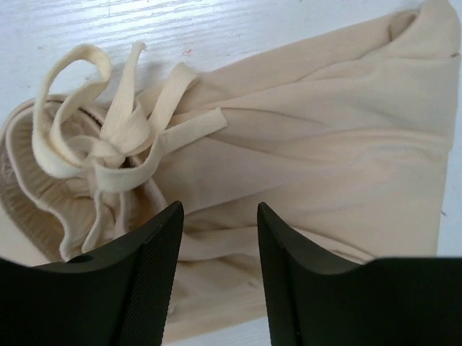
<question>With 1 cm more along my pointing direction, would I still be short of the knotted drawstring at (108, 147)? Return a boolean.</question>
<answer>True</answer>
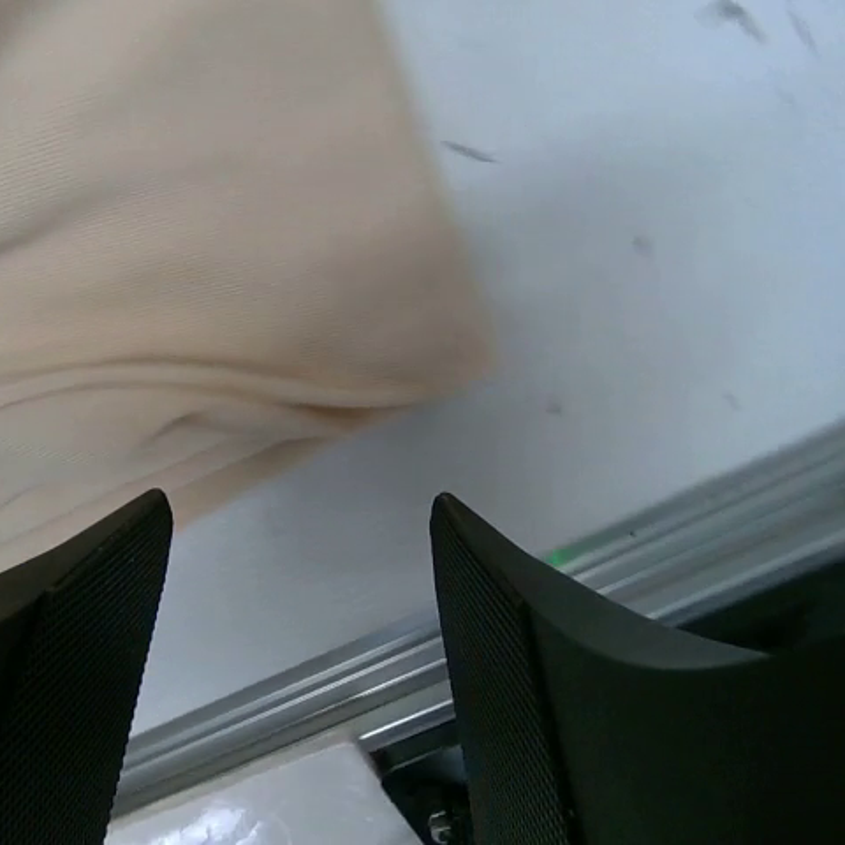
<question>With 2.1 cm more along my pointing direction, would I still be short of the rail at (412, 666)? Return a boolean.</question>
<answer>False</answer>
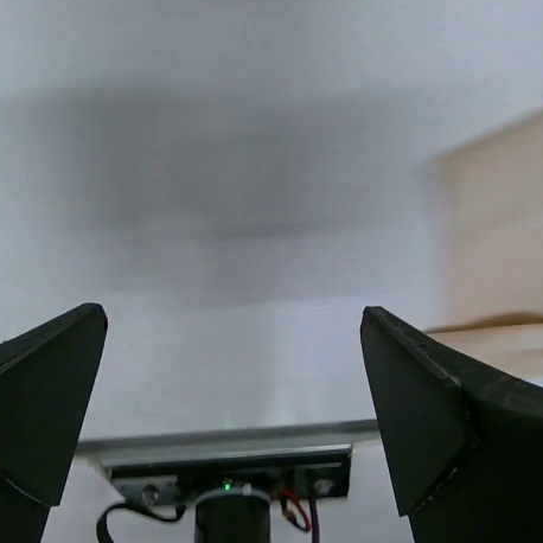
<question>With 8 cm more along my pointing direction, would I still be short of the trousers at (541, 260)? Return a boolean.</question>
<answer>False</answer>
